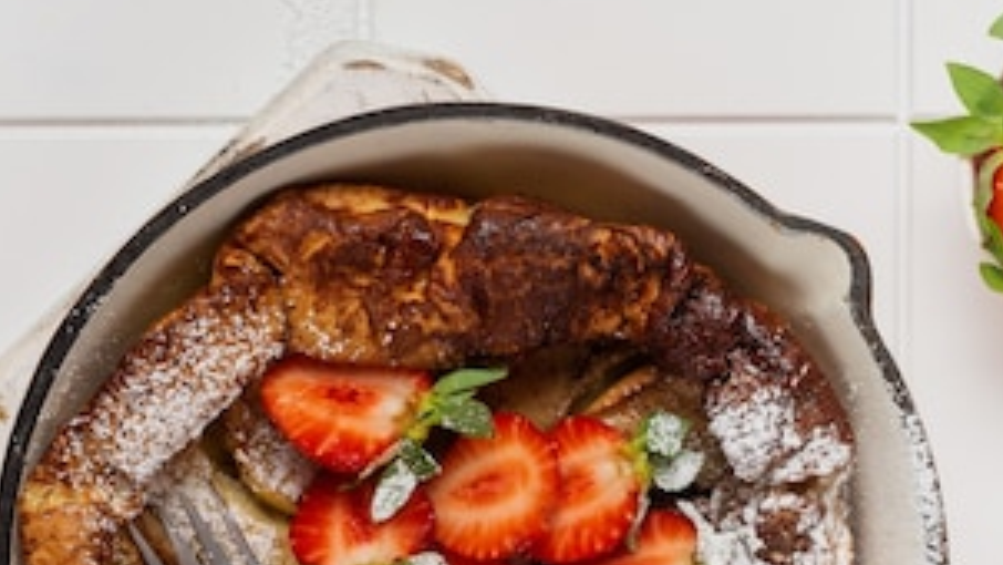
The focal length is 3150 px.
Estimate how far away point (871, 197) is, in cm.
75.6
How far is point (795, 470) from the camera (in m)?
0.70
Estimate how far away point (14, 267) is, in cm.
75.8
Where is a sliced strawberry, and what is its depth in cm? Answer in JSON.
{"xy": [343, 410], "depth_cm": 68.9}
